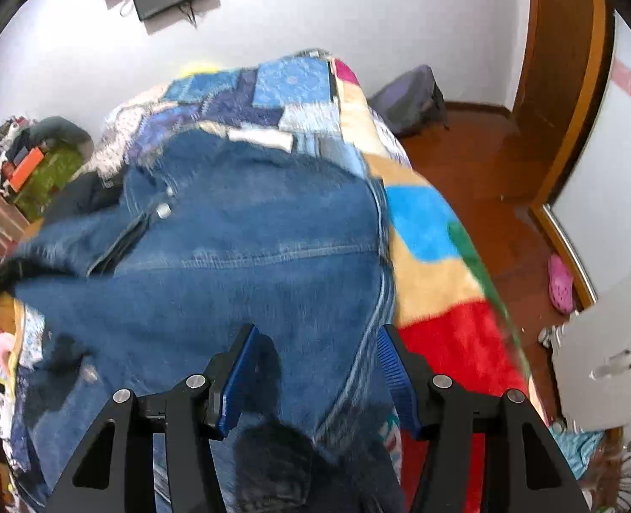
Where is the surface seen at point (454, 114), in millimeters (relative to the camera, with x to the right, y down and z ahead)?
(930, -962, 1387)

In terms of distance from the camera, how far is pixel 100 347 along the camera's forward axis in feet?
0.422

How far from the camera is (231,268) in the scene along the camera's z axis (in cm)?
16.4

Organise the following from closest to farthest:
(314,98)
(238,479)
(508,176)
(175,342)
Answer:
(238,479) < (175,342) < (314,98) < (508,176)

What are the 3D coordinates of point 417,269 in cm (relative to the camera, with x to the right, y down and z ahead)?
(8.0, 0.9, 19.4)

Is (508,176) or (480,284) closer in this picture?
(480,284)

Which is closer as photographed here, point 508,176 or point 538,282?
point 538,282

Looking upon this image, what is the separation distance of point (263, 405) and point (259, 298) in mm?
61

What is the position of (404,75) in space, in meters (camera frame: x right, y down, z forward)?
(0.466, -0.962, 1.083)

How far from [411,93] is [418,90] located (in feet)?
0.134

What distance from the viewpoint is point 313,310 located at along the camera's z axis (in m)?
0.146

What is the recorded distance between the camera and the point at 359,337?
138 mm

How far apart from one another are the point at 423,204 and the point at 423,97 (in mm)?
1196

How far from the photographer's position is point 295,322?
14.2 cm

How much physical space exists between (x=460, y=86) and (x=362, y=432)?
1.953 meters

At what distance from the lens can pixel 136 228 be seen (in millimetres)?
251

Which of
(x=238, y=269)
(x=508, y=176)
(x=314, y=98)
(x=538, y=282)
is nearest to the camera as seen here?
(x=238, y=269)

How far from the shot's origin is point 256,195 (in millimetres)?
241

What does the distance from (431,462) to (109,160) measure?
75.2cm

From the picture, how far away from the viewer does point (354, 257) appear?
6.62 inches

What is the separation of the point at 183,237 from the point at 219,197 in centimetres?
6.9

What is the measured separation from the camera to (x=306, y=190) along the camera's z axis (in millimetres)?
239

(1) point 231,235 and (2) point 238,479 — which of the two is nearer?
(2) point 238,479
